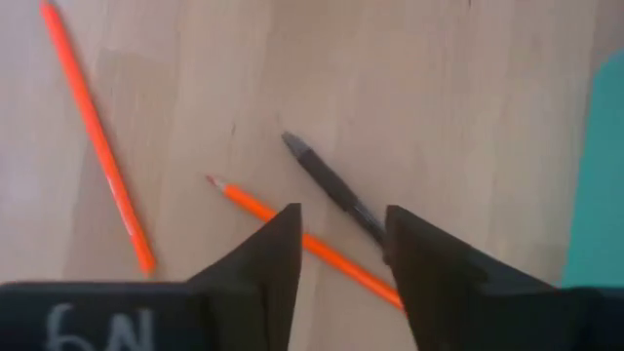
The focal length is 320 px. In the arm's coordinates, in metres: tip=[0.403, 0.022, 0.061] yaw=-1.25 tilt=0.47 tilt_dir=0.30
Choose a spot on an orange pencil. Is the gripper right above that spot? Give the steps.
Orange pencil: pixel (318, 248)
Going straight down, the gripper lands at: (328, 219)
Offset right in the picture ≈ -0.005 m
Offset up in the picture ≈ -0.015 m
Picture right, in the arm's axes = (cos(yaw), sin(yaw)) = (cos(-1.25), sin(-1.25)) = (0.315, -0.949)
Picture up, in the arm's axes = (-sin(yaw), cos(yaw)) = (0.949, 0.315)
Move = offset right × picture right + offset up × picture up = -0.005 × (0.315, -0.949) + (-0.015) × (0.949, 0.315) = (-0.016, 0.000) m
Goal = tip + move = (0.403, 0.022) + (-0.016, 0.000) = (0.387, 0.022) m
Distance to move = √((-0.016)² + 0.000²) = 0.016 m
Lined up (within 0.02 m)? 0.016 < 0.02, so yes
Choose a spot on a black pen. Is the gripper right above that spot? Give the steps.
Black pen: pixel (331, 190)
Going straight down, the gripper lands at: (328, 219)
Offset right in the picture ≈ 0.001 m
Offset up in the picture ≈ 0.016 m
Picture right, in the arm's axes = (cos(yaw), sin(yaw)) = (cos(-1.25), sin(-1.25)) = (0.315, -0.949)
Picture up, in the arm's axes = (-sin(yaw), cos(yaw)) = (0.949, 0.315)
Move = offset right × picture right + offset up × picture up = 0.001 × (0.315, -0.949) + 0.016 × (0.949, 0.315) = (0.015, 0.004) m
Goal = tip + move = (0.403, 0.022) + (0.015, 0.004) = (0.418, 0.026) m
Distance to move = √(0.015² + 0.004²) = 0.016 m
Lined up (within 0.02 m)? 0.016 < 0.02, so yes
